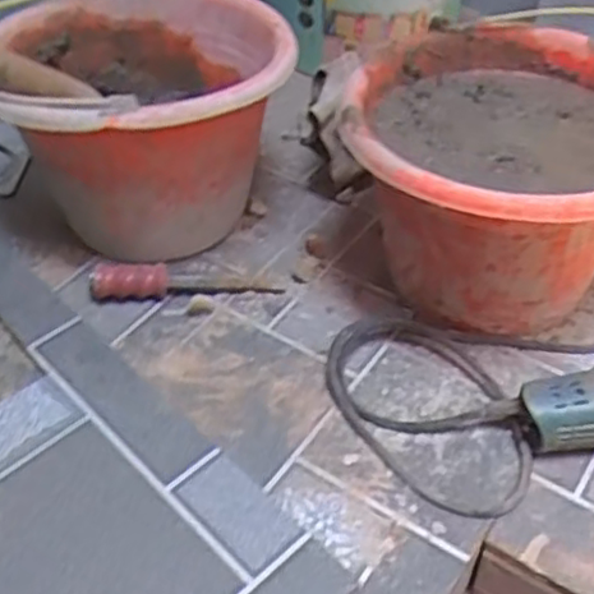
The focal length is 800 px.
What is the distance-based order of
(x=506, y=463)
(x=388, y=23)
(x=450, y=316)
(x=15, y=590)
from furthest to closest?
(x=388, y=23) > (x=450, y=316) > (x=506, y=463) > (x=15, y=590)

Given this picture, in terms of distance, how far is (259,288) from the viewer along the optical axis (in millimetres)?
777

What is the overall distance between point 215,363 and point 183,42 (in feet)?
1.20

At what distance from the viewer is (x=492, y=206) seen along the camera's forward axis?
56.9 centimetres

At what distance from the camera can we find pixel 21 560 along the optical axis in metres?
0.57

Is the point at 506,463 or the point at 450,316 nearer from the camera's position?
the point at 506,463

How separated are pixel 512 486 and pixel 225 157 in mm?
380

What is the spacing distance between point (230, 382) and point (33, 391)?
0.17 metres

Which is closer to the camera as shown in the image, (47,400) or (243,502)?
(243,502)

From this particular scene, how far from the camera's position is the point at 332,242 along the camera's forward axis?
821mm

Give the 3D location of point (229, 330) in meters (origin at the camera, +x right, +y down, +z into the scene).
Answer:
(-0.062, 0.030, 0.742)

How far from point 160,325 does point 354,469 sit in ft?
0.77

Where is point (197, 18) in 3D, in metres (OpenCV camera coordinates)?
(-0.105, -0.294, 0.841)

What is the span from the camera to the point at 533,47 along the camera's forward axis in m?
0.77

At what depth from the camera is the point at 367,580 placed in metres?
0.57

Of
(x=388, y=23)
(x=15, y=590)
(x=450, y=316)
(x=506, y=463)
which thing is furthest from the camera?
(x=388, y=23)

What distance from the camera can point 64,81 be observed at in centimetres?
68.9

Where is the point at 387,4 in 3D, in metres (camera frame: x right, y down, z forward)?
(0.115, -0.370, 1.003)

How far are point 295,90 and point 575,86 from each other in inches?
16.74

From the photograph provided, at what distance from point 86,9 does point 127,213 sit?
0.24 m

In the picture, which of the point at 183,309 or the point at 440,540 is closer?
the point at 440,540

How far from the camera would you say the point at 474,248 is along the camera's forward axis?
2.078ft

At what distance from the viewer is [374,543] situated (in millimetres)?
592
